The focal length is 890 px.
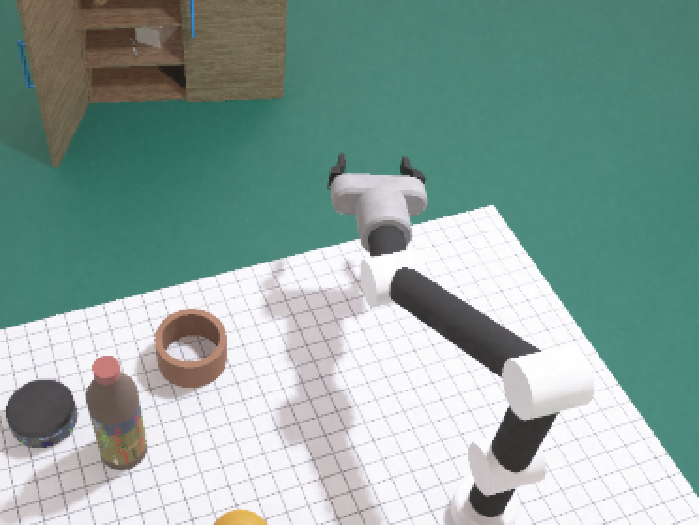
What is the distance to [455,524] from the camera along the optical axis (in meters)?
1.064

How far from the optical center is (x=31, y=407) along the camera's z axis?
1.066 m

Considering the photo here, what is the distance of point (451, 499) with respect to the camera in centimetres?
107.1

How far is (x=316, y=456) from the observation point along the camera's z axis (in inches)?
43.42

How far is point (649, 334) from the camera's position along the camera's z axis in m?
2.307

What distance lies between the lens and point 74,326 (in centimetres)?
119.4

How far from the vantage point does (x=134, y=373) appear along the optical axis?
1154mm
